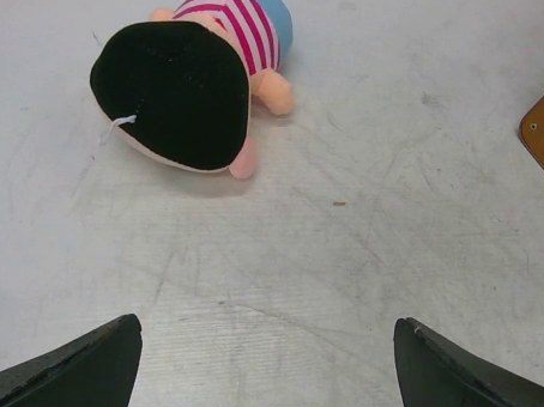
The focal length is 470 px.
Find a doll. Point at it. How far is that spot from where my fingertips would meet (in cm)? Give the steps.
Where the fingertips would meet: pixel (269, 326), depth ≈ 14.9 cm
Doll: pixel (174, 78), depth ≈ 29.6 cm
Forward = object depth - fingertip depth = 29.6 - 14.9 = 14.7 cm
Right of the fingertips ≈ -6.5 cm
Down from the fingertips ≈ -13.9 cm
Total distance = √(forward² + right² + down²) = √(14.7² + (-6.5)² + (-13.9)²) = 21.2 cm
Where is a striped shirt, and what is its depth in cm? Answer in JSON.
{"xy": [224, 0], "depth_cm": 33.3}
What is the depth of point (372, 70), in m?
0.414
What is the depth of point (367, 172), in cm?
38.8
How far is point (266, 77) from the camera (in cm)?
35.7
